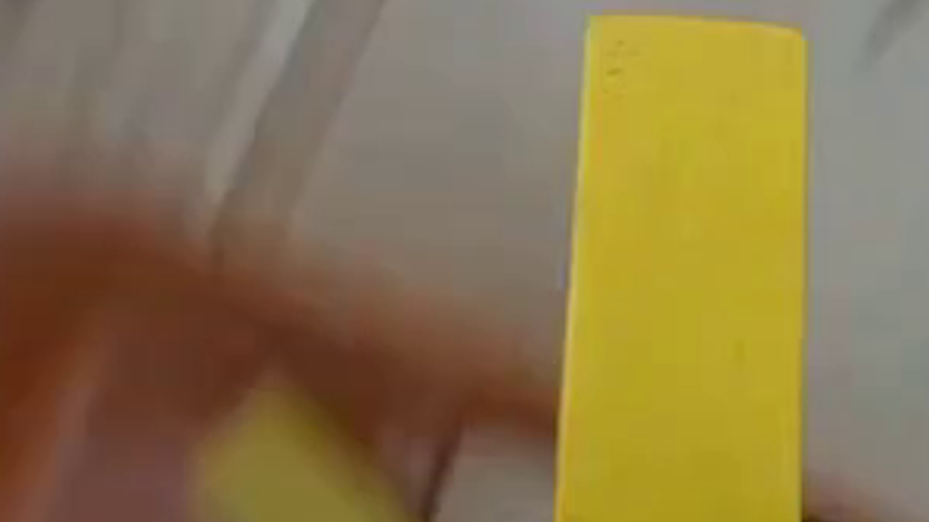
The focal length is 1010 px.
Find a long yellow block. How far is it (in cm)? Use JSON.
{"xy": [678, 368], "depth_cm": 9.7}
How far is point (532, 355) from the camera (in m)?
0.22
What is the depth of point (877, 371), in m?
0.23
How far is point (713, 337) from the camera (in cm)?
9.7
